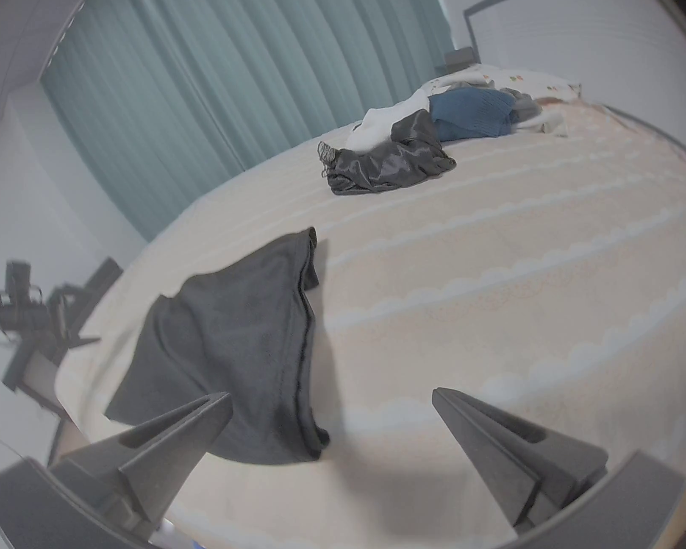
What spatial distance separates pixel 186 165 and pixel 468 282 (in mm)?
2128

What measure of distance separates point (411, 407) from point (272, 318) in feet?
0.430

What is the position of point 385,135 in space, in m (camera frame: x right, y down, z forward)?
(0.070, -0.222, 0.317)

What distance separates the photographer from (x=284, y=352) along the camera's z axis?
15.3 cm

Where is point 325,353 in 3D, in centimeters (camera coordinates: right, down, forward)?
(-1.2, 5.7, 15.3)

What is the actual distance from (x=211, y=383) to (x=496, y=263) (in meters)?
0.251

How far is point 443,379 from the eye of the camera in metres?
0.111

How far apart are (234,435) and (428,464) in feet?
0.405

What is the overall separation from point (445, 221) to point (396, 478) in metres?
0.214

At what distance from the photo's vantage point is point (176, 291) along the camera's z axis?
347 mm

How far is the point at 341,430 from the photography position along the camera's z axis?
109mm

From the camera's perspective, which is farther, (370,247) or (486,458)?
(370,247)

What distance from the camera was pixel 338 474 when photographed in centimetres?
9.1

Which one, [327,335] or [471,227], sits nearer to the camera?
[327,335]

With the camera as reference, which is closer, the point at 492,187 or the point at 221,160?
the point at 492,187

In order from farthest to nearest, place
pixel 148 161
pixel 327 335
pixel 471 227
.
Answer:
pixel 148 161
pixel 471 227
pixel 327 335

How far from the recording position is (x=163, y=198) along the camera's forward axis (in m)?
1.650

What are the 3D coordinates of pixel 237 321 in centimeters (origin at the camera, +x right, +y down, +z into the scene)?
(-10.0, 4.5, 19.2)

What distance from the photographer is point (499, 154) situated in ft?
0.914

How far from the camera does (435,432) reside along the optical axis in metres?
0.093

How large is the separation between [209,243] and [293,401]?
45.1 cm

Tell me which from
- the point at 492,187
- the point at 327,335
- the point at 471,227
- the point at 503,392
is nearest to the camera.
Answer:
the point at 503,392

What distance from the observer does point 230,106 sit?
1.210 meters
